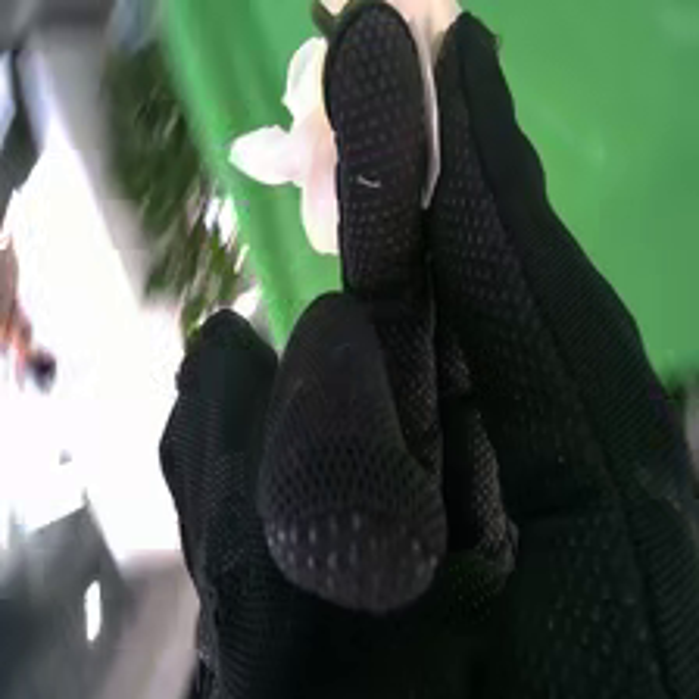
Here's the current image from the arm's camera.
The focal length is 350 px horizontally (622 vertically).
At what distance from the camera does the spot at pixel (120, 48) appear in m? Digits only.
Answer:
2.38
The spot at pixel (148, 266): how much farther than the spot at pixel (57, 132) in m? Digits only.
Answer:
0.44
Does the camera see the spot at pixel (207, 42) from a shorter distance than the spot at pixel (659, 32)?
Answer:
no
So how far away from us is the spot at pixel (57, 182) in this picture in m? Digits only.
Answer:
2.33
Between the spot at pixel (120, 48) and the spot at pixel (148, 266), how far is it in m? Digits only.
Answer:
0.86
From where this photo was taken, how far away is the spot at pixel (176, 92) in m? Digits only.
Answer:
2.43
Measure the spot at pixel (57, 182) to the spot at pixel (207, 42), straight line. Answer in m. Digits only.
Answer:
1.91
